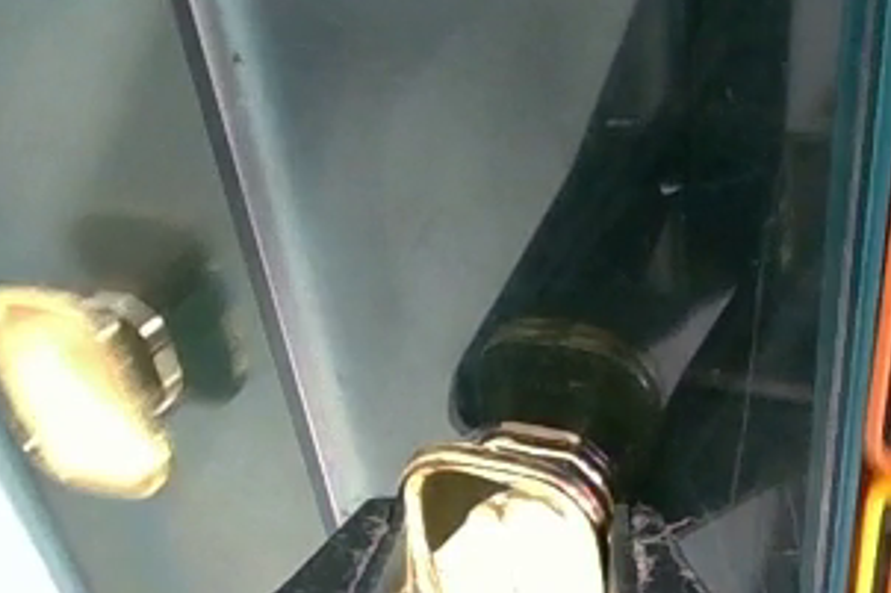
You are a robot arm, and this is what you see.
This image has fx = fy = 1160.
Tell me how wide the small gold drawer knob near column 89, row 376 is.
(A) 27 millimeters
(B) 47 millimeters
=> (A) 27 millimeters
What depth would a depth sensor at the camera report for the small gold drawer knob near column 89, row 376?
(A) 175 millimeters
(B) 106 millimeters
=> (A) 175 millimeters
